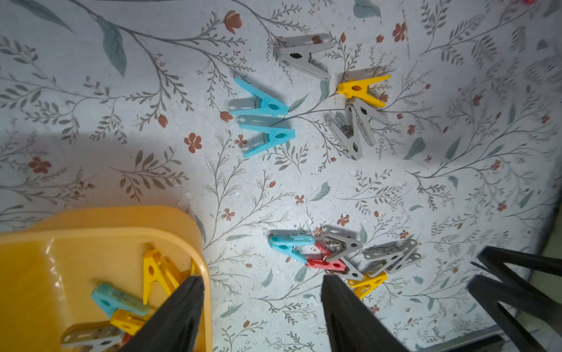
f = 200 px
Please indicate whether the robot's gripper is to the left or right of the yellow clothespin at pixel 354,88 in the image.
left

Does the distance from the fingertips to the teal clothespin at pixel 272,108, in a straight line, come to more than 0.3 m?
No.

